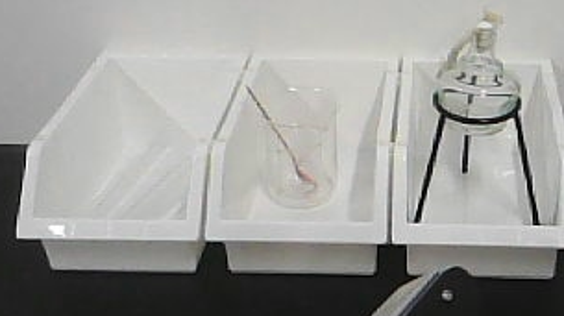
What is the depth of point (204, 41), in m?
0.947
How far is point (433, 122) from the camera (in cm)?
96.8
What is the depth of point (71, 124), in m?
0.850
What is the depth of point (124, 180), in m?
0.940
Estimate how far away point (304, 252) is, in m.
0.790
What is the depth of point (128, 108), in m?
0.969
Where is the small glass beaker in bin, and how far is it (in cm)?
(304, 122), 96.4 cm
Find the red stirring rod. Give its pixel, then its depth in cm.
(307, 178), 92.2 cm
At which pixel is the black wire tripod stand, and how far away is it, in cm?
(514, 117), 95.9 cm
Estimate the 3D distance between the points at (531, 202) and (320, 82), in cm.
25.0
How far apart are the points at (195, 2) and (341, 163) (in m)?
0.224
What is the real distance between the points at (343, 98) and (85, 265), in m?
0.298
